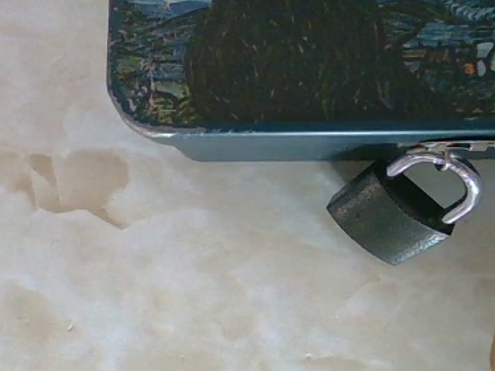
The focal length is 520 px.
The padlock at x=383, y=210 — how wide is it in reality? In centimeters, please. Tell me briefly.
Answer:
The width of the padlock at x=383, y=210 is 3.1 centimeters.
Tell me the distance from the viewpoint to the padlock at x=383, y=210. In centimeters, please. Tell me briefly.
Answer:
The depth of the padlock at x=383, y=210 is 16.3 centimeters.
